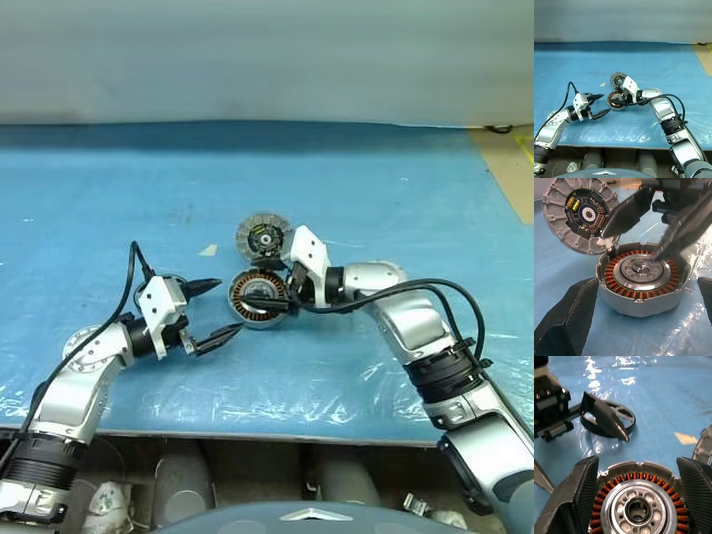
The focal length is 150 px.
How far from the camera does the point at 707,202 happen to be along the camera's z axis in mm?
105

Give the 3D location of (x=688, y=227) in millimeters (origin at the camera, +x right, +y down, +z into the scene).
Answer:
(43, -26, 91)

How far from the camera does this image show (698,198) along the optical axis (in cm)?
11.2

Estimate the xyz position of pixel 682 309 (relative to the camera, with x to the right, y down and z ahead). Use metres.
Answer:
(0.060, 0.043, 0.142)

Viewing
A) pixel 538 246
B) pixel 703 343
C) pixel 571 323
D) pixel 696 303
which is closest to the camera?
pixel 571 323

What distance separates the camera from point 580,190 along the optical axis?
15.9 centimetres

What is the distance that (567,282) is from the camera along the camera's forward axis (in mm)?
186

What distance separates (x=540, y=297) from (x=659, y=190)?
173 millimetres

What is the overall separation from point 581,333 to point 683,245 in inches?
3.19

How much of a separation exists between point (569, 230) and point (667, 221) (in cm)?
10.1

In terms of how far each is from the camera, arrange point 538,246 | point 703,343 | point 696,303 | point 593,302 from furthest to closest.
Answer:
point 538,246, point 696,303, point 703,343, point 593,302

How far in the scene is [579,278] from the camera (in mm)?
190

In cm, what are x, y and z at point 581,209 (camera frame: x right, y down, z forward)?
(-4.4, -6.2, 15.9)

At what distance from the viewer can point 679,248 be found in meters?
0.096

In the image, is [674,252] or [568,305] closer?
[568,305]

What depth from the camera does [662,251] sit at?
0.093m

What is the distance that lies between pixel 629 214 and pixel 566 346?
0.124m

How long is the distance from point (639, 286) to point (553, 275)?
12.8 cm

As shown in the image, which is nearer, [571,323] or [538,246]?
[571,323]

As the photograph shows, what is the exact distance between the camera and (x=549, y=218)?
13.4 cm

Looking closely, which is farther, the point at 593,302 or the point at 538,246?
the point at 538,246

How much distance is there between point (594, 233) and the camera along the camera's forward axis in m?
0.167

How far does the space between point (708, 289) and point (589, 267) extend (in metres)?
0.158
